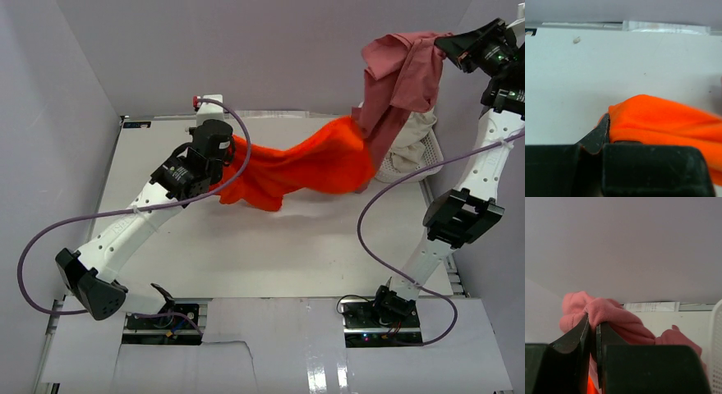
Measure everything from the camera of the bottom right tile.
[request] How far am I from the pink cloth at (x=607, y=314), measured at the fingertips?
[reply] 0.029 m.
